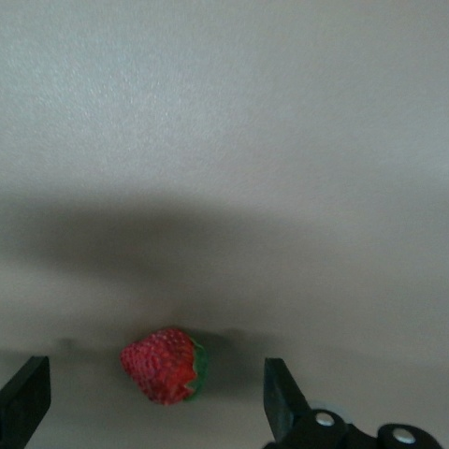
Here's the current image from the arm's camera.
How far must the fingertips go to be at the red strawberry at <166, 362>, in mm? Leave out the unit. 19
